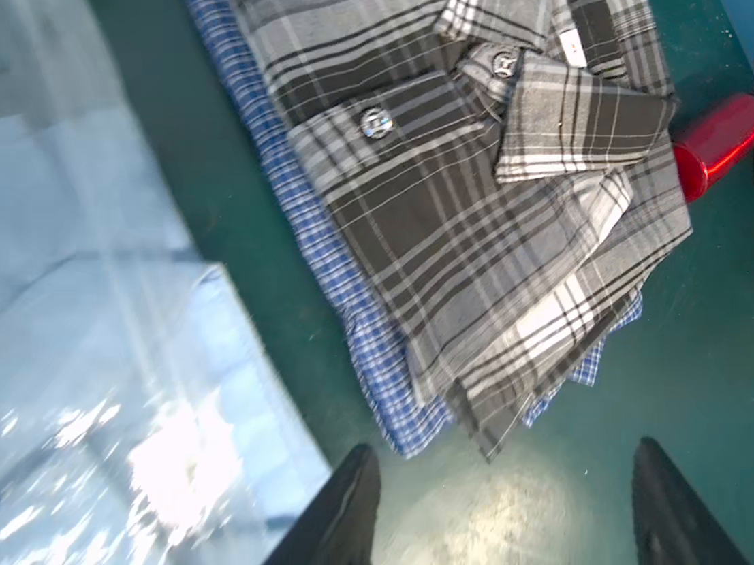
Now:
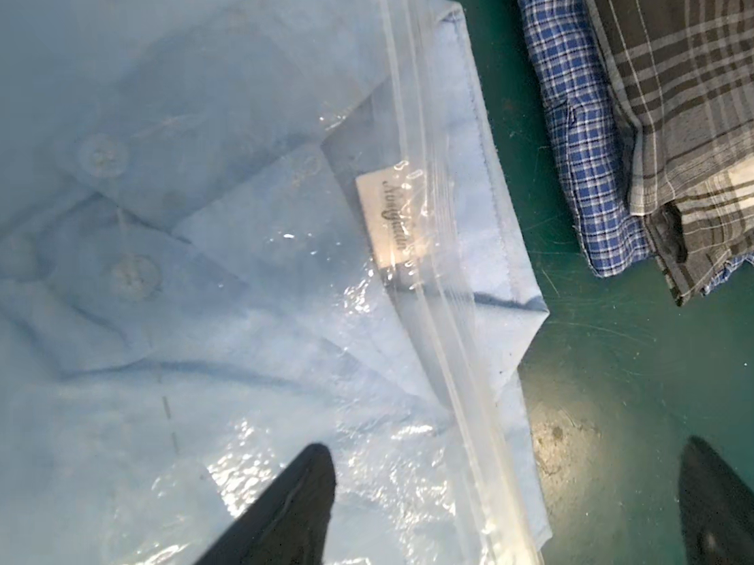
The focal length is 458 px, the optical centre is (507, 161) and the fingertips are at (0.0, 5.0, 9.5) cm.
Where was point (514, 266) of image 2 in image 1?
[310, 481]
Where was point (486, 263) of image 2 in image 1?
[280, 487]
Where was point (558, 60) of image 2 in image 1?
[333, 274]
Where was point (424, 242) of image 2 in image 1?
[208, 492]
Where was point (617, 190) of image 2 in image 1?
[405, 378]
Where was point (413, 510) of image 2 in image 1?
out of view
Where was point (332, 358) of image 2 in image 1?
out of view
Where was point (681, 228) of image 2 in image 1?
[468, 403]
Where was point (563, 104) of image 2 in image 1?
[344, 312]
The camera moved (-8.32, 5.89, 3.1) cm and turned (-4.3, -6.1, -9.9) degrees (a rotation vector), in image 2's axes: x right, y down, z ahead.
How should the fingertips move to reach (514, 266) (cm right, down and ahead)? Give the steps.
Match in image 1: (310, 481)
Lens distortion: small
Corrected for the turn = (310, 481) rotated by (4.3, 6.1, 9.9) degrees = (328, 390)
Shift in x = 328 - 514 = -186 px
Pixels from centre = 328 - 507 = -179 px
Depth = (focal length · move right - pixels from centre · move ahead) / shift = (458 · (-8.32) - (-179) · 3.1) / (-186) = (-3810.56 - (-554.9)) / (-186) = -3255.66 / (-186) = 17.5 cm
Right of the camera ≈ 0.3 cm
Down from the camera ≈ 3.8 cm
Offset = (right, down, depth) - fingertips = (0.3, 3.8, 17.5) - (0.0, 5.0, 9.5) = (0.3, -1.2, 8.0) cm
Between the fingers? no
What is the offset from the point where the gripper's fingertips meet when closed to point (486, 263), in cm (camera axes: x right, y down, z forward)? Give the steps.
Match in image 1: (280, 487)
Lens distortion: small
Corrected for the turn = (280, 487) rotated by (4.3, 6.1, 9.9) degrees = (302, 389)
Shift in x = 302 - 486 = -184 px
Pixels from centre = 302 - 507 = -205 px
Depth = (focal length · move right - pixels from centre · move ahead) / shift = (458 · (-8.32) - (-205) · 3.1) / (-184) = (-3810.56 - (-635.5)) / (-184) = -3175.06 / (-184) = 17.3 cm
Right of the camera ≈ -0.8 cm
Down from the camera ≈ 3.6 cm
Offset = (right, down, depth) - fingertips = (-0.8, 3.6, 17.3) - (0.0, 5.0, 9.5) = (-0.8, -1.4, 7.8) cm
Between the fingers? no
